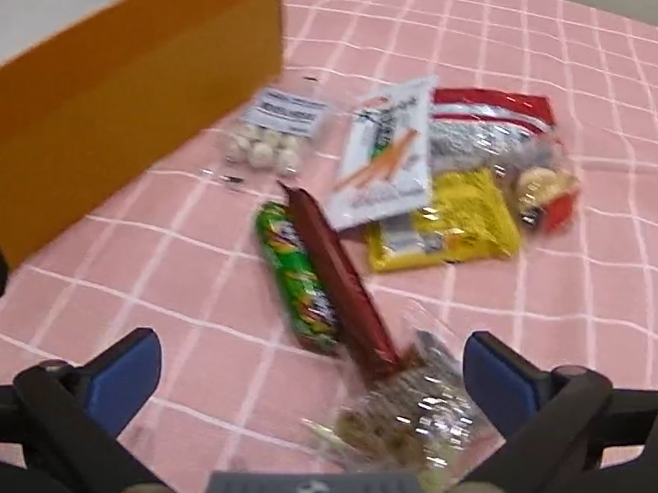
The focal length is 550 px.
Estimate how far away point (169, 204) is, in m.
0.32
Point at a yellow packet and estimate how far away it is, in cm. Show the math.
Pixel: (444, 225)
Endpoints: (364, 229), (510, 212)
Size in pixels = √((510 − 364)² + (229 − 212)²) = 147 px
Physical size ≈ 8.4 cm
Depth = focal length × physical size ÷ size in pixels = 550 × 8.4 ÷ 147 = 31.4 cm
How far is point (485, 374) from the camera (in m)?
0.11
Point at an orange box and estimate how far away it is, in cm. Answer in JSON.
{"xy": [84, 92], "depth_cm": 27.6}
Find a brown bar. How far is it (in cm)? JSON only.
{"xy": [340, 285], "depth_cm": 25.1}
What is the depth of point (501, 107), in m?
0.35
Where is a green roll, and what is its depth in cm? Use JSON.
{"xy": [295, 277], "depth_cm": 26.2}
